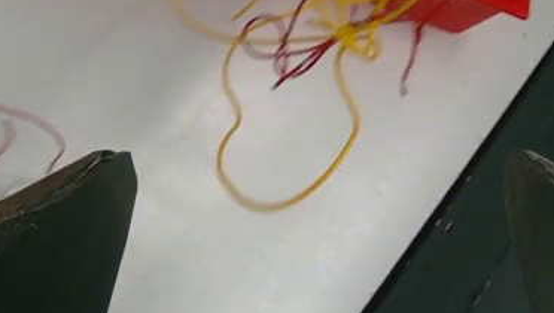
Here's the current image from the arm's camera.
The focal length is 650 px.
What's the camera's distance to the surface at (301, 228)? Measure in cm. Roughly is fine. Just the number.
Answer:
46
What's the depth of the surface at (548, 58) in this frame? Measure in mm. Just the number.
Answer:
545
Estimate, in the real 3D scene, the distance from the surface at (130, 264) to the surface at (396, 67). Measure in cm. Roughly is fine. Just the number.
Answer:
24
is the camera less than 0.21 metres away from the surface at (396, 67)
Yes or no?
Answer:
No.
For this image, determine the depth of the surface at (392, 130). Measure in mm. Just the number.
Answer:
487
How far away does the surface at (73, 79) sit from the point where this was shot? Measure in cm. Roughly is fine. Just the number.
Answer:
42
